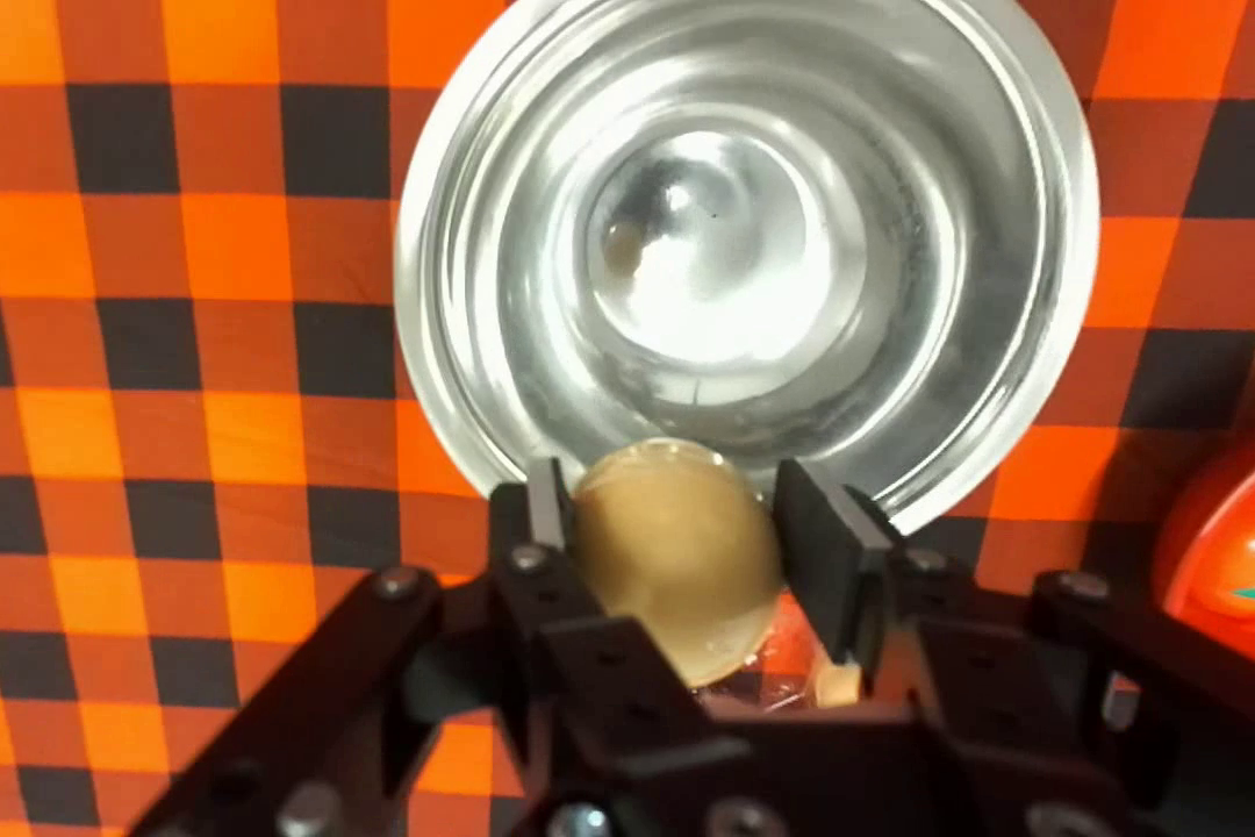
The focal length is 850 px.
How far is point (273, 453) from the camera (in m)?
0.364
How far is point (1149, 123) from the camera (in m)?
0.297
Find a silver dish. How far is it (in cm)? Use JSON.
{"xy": [721, 302], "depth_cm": 32.0}
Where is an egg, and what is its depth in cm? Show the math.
Position in the image: (679, 559)
Opposite edges: (593, 466), (773, 634)
Size in the image = √((773 - 593)² + (634 - 466)²) = 246 px
Real size ≈ 4.5 cm
Distance = focal length · real size / size in the image = 850 · 4.5 / 246 = 15.5 cm
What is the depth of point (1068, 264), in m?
0.248
